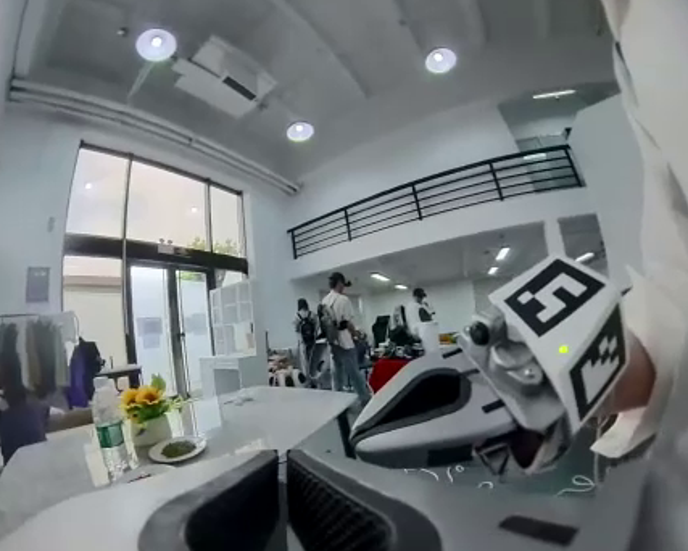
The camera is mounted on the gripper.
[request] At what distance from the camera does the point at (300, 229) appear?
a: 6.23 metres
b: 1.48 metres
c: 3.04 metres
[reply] a
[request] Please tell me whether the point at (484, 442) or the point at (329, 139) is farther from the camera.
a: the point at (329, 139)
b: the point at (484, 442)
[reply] a
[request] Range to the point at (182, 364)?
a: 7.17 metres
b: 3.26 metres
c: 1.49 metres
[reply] b
